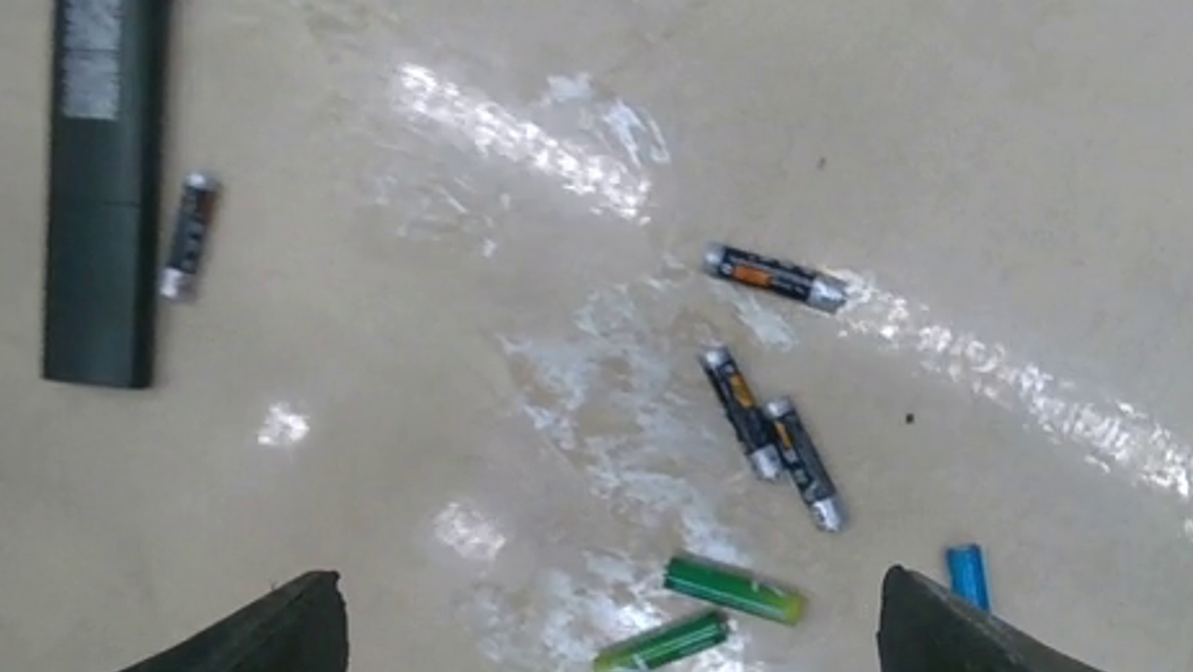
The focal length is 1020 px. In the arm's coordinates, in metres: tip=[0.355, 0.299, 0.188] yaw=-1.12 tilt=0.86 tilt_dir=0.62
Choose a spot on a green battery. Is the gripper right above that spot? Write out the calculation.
Green battery: at (636, 655)
Spot straight below the gripper: (722, 511)
Error right in the image ~ -0.026 m
Error up in the image ~ -0.045 m
Image right, in the arm's axes = (cos(yaw), sin(yaw)) = (cos(-1.12), sin(-1.12)) = (0.436, -0.900)
Image up, in the arm's axes = (-sin(yaw), cos(yaw)) = (0.900, 0.436)
Move = error right * image right + error up * image up = -0.026 * (0.436, -0.900) + (-0.045) * (0.900, 0.436) = (-0.052, 0.004) m
New position = tip + move = (0.355, 0.299) + (-0.052, 0.004) = (0.303, 0.303) m
Distance to move = sqrt((-0.052)**2 + 0.004**2) = 0.052 m
Lined up (within 0.02 m)? 0.052 >= 0.02, so no
